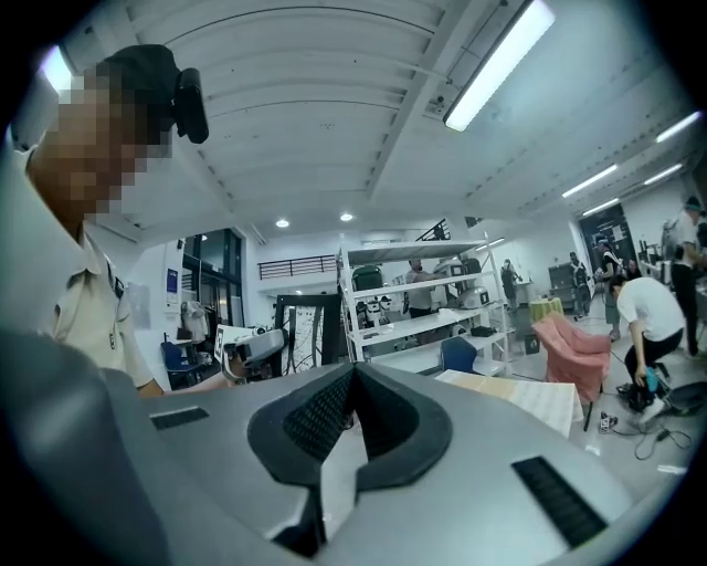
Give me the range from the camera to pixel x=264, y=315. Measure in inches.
roughly 236.2 inches
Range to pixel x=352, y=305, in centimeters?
roughly 124.0 centimeters
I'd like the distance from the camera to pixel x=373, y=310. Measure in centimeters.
roughly 593.9 centimeters
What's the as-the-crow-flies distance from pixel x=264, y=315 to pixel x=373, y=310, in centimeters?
roughly 426.9 centimeters
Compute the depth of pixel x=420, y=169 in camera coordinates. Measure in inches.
roughly 65.1 inches
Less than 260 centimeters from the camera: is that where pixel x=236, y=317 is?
no
